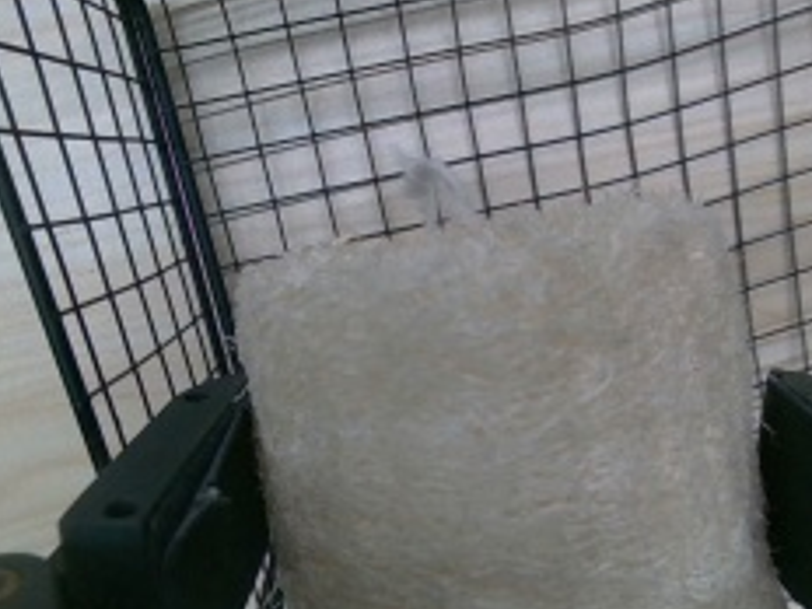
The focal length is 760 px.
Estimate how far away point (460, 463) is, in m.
0.08
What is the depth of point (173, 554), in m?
0.07
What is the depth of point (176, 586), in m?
0.07
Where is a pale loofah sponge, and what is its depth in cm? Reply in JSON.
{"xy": [498, 365], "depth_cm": 7.4}
